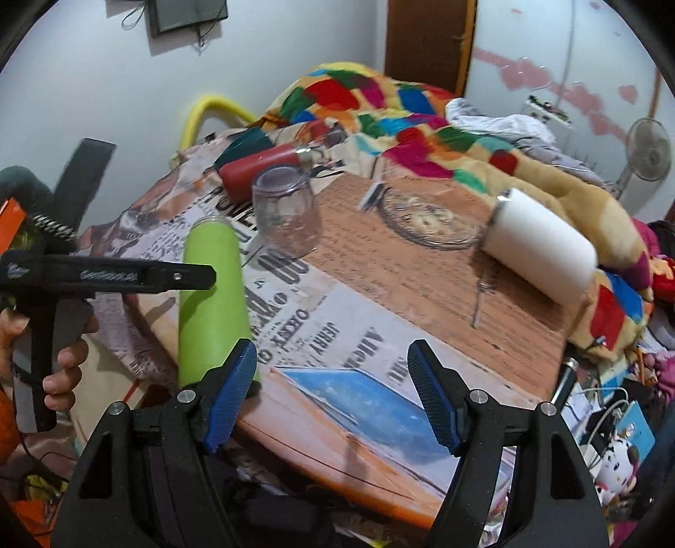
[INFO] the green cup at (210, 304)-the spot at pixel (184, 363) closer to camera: spot at pixel (184, 363)
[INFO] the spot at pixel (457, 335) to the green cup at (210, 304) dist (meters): 0.212
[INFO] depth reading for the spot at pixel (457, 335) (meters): 0.218
